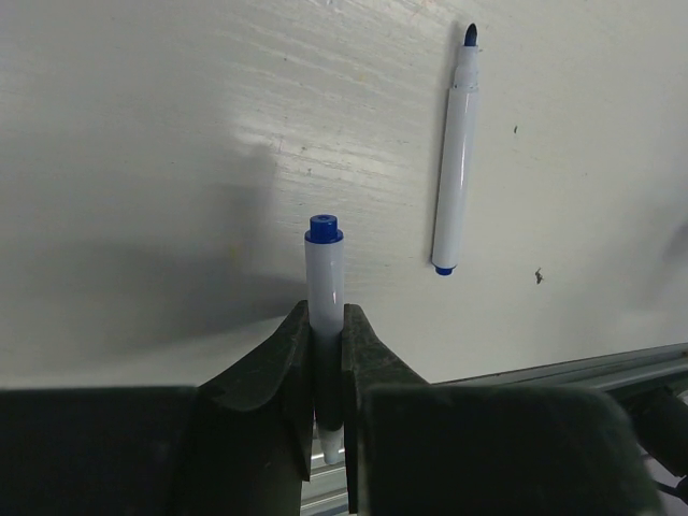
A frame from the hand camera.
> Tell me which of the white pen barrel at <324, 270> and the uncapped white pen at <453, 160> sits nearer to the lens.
white pen barrel
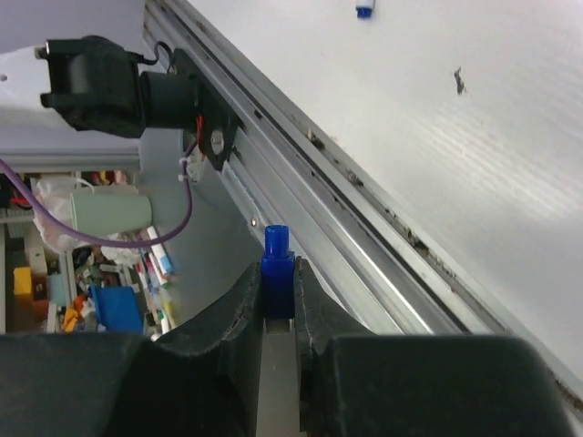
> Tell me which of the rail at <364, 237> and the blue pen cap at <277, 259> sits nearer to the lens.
blue pen cap
